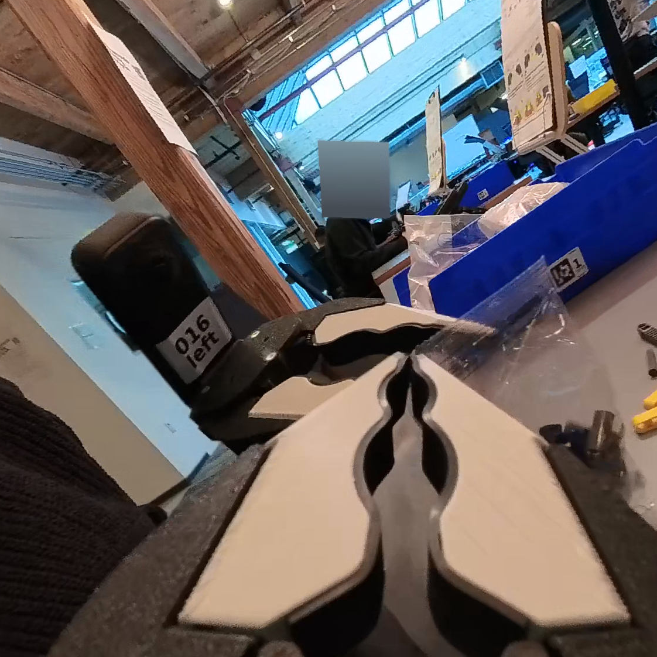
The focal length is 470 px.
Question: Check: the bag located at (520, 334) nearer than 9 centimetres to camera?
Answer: no

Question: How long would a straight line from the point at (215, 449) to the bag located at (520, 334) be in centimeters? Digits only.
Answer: 489

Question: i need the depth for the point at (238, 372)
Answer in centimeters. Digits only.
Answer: 26

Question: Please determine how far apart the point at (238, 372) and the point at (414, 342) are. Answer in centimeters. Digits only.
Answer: 10

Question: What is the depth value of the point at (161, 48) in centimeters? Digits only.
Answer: 557

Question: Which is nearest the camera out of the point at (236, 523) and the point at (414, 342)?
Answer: point at (236, 523)

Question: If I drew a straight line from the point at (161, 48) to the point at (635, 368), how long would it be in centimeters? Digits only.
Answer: 615

